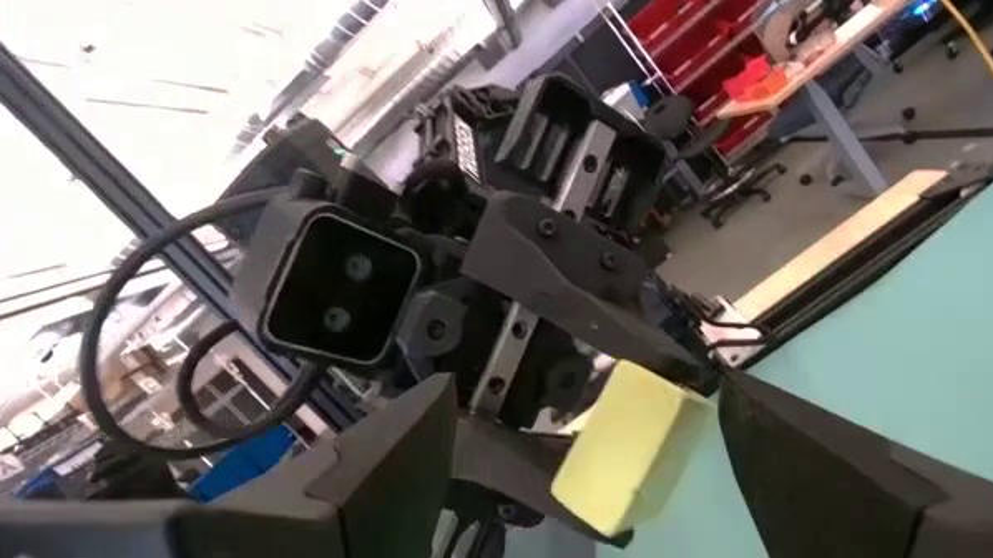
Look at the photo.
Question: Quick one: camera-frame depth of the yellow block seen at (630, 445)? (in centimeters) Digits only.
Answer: 11

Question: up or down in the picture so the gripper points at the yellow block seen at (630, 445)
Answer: down

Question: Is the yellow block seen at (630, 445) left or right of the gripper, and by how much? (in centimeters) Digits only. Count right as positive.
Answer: 1

